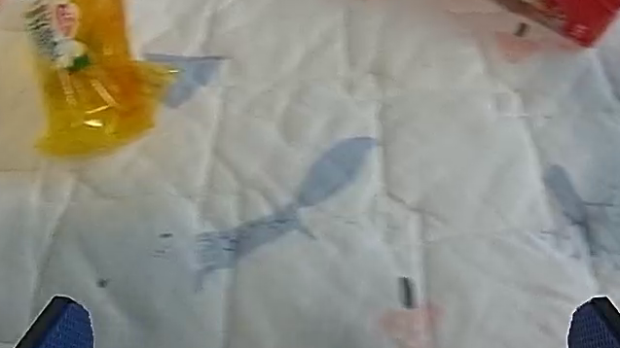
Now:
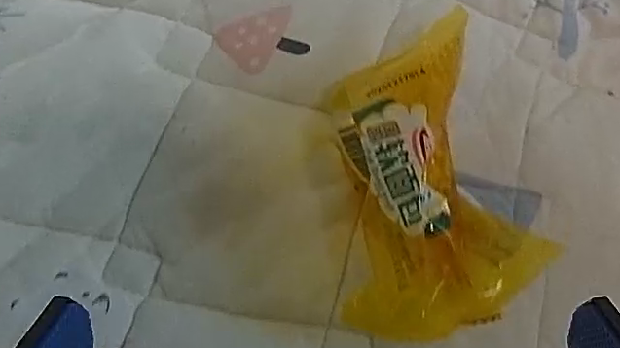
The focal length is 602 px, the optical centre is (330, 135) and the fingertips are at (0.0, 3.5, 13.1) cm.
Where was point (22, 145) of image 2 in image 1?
out of view
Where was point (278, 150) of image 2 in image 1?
[9, 61]
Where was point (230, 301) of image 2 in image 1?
out of view
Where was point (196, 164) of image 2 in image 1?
out of view
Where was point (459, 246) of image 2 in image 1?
[114, 85]
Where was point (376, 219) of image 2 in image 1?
[48, 77]
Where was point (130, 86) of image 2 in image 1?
out of view
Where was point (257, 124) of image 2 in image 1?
out of view
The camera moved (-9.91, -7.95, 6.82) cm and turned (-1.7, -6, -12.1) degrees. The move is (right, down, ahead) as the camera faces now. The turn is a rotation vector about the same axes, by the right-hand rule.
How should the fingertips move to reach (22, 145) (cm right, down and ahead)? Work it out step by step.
Match in image 1: out of view, so can't triangulate
Depth ≈ 18.0 cm
Right of the camera ≈ -10.2 cm
Down from the camera ≈ 0.3 cm
Offset = (right, down, depth) - fingertips = (-10.2, 0.3, 18.0) - (0.0, 3.5, 13.1) = (-10.2, -3.2, 4.9) cm
Between the fingers? no
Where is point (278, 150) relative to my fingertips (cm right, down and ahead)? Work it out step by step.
Match in image 1: (9, 61)
Lens distortion: too large to triangulate
Depth ≈ 21.3 cm
Right of the camera = (x - centre x) * depth / focal length = (278 - 330) * 21.3 / 602 = -1.8 cm
Down from the camera = (y - centre y) * depth / focal length = (150 - 135) * 21.3 / 602 = 0.5 cm
Offset = (right, down, depth) - fingertips = (-1.8, 0.5, 21.3) - (0.0, 3.5, 13.1) = (-1.8, -3.0, 8.2) cm
Between the fingers? no
